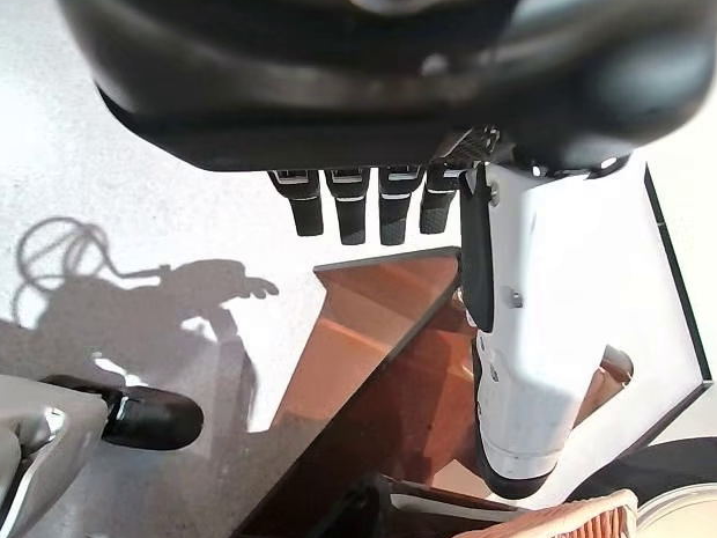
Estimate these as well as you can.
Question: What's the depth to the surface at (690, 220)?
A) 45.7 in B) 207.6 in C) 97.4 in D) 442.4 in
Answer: A)

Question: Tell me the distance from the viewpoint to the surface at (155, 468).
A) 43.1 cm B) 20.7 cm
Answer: A)

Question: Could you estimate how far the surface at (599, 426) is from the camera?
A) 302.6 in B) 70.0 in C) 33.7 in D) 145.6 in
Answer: C)

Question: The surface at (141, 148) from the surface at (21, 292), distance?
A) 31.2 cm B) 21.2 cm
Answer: B)

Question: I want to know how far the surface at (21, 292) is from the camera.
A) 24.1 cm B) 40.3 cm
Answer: B)

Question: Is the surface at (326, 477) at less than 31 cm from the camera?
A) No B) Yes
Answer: A)

